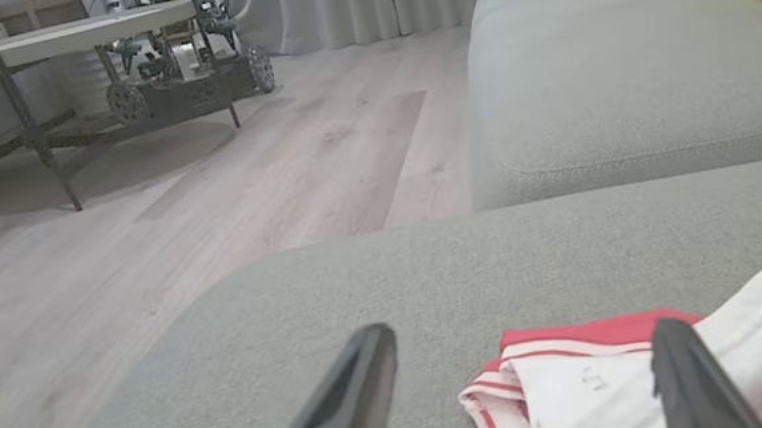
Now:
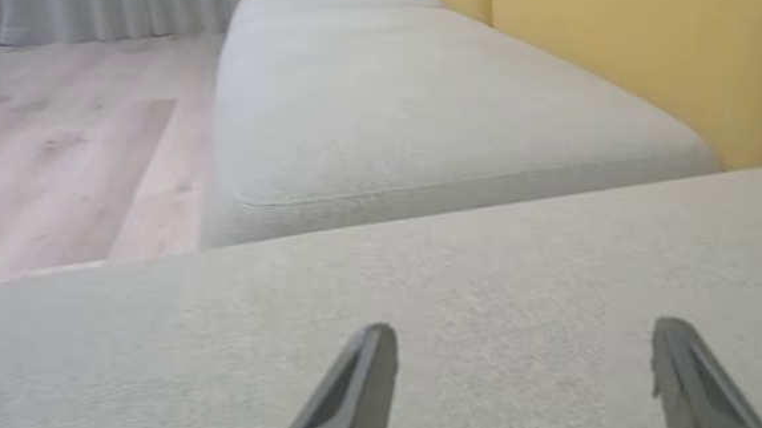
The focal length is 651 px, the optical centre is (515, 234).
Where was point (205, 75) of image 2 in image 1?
[451, 66]
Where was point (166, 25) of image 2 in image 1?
[411, 25]
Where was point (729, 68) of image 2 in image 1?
out of view
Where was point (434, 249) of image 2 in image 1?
[701, 199]
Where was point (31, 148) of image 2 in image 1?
[316, 138]
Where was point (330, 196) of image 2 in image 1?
[589, 161]
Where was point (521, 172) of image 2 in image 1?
out of view
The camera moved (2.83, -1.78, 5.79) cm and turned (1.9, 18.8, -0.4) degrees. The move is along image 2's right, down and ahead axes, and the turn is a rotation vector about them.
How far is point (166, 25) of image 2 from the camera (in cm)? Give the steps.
In image 1: (411, 25)
Lens distortion: small
Without the rotation = (411, 25) rotated by (-1.9, -18.8, 0.4) degrees = (175, 25)
Shift in x = 175 − 166 = 9 px, too small to triangulate
Estimated depth ≈ 322.7 cm
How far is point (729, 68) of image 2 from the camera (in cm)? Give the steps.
In image 1: out of view, so can't triangulate
Estimated depth ≈ 73.7 cm
